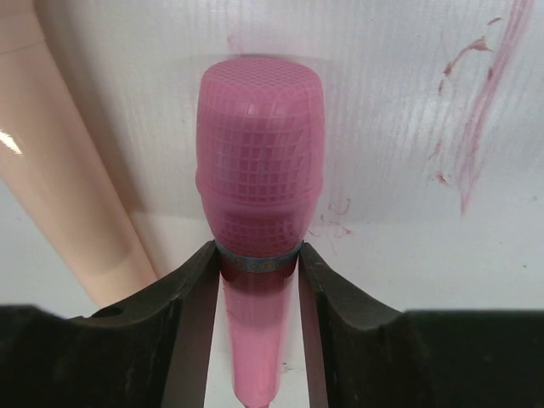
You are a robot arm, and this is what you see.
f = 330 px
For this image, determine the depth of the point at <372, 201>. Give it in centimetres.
15.2

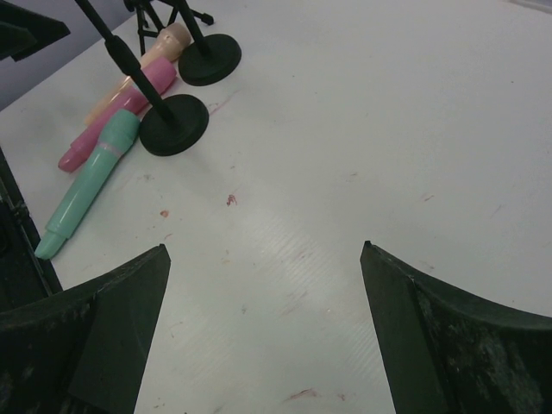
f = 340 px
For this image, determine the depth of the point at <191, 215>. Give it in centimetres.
42.9

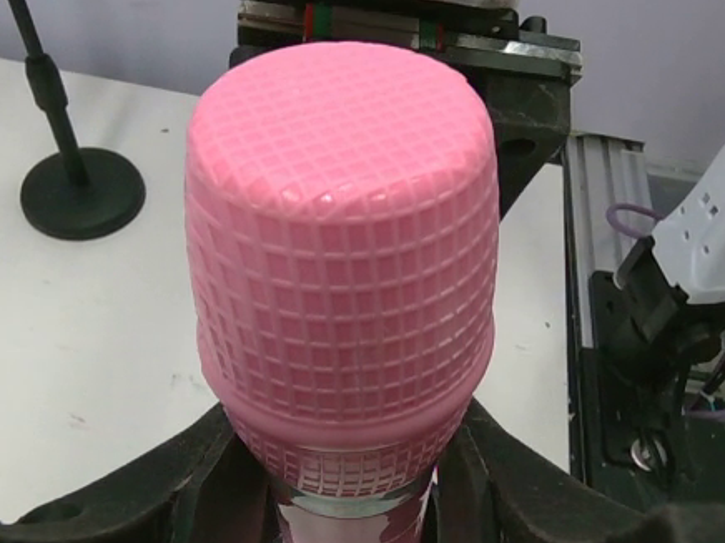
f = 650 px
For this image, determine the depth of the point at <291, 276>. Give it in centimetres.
7.0

